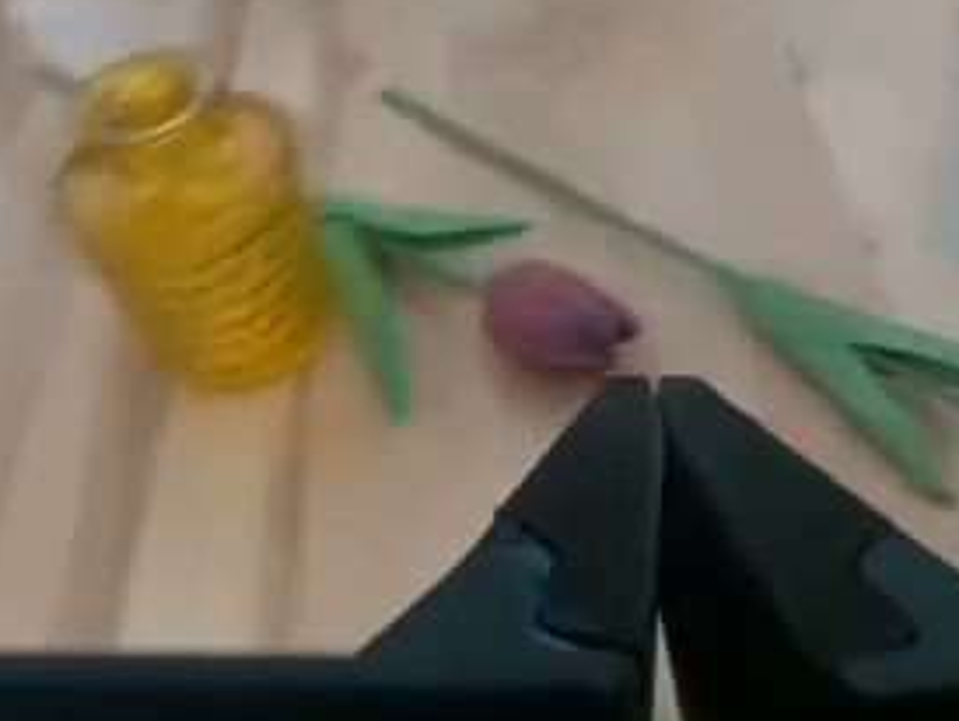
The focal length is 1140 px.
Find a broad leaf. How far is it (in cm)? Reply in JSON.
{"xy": [358, 281], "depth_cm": 37.5}
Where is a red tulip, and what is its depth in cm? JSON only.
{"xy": [561, 323], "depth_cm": 33.3}
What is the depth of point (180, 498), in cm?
33.5
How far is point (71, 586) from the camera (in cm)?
31.7
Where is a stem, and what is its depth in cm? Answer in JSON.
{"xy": [397, 96], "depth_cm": 46.7}
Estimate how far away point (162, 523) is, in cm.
32.8
